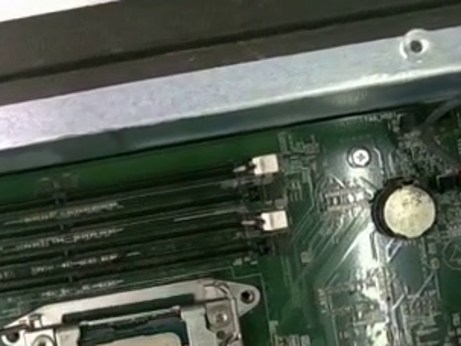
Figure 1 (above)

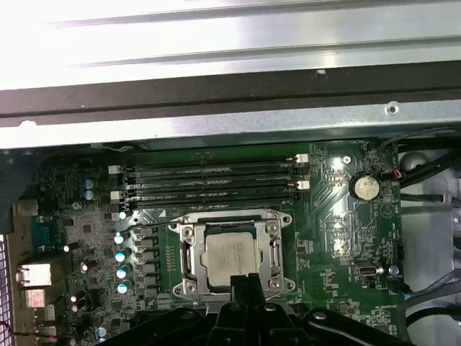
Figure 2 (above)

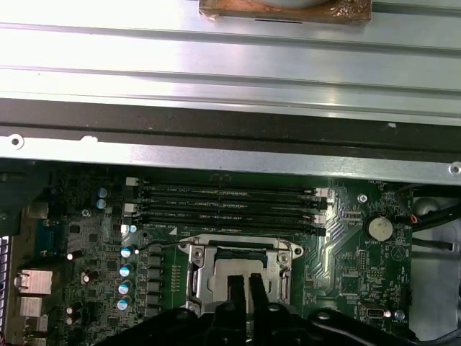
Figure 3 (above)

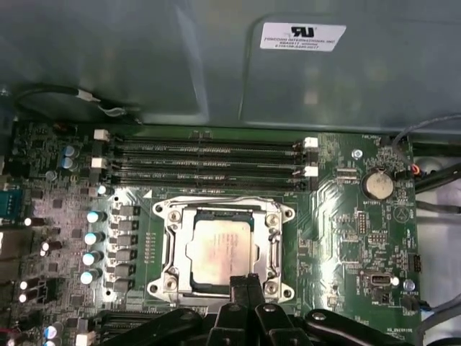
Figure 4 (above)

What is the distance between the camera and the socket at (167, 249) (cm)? 20.1 cm
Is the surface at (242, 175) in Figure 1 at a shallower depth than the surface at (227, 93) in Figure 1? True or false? False
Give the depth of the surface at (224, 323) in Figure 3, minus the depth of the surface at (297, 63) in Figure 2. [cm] -15.8 cm
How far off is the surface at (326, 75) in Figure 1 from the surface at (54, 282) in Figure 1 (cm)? 16.8 cm
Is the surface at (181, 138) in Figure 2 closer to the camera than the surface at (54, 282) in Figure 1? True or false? True
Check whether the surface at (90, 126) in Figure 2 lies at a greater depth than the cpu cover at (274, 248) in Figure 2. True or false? False
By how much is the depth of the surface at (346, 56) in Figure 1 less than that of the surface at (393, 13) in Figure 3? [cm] 17.2 cm
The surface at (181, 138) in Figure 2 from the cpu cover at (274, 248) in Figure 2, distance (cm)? 16.6 cm
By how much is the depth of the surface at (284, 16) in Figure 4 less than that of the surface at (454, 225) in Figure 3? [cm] 15.6 cm
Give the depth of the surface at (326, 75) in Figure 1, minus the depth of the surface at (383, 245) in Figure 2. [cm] -14.4 cm
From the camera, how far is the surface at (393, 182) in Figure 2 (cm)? 23.5 cm
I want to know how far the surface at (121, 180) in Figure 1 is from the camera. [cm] 23.3 cm
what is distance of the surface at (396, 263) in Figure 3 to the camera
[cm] 23.6 cm
